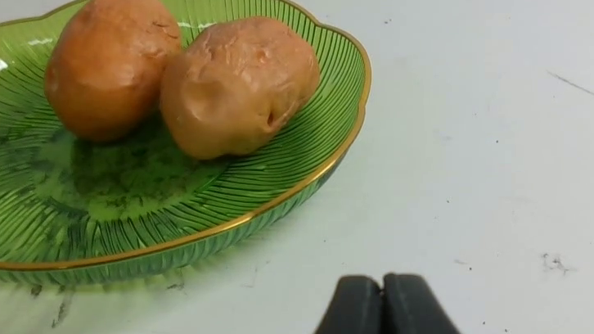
### Tell me the distance between the camera and the point at (150, 160). Roughly is fine.
41 cm.

### Tell me the distance between the camera and the point at (254, 172). Roughly is fine.
39 cm.

### Tell me the distance between the camera and the point at (506, 3). Roughly is fine.
53 cm.

